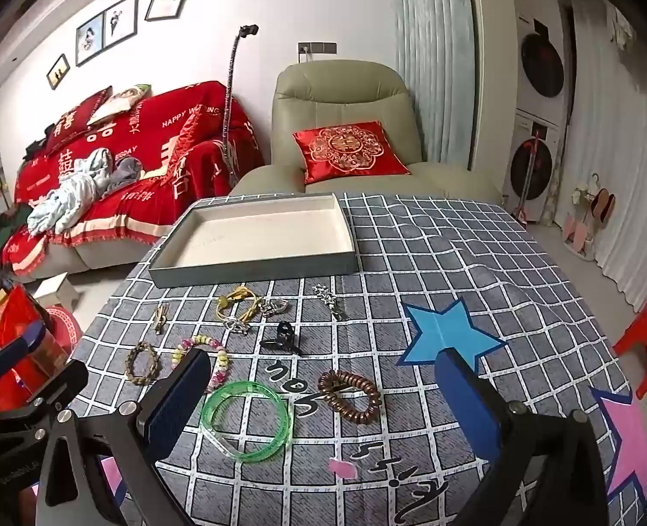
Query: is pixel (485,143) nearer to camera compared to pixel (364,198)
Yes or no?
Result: no
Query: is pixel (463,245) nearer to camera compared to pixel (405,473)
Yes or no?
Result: no
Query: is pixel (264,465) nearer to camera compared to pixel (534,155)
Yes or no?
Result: yes
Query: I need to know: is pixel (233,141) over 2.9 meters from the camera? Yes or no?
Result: no
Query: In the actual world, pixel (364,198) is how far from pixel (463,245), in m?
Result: 0.240 meters
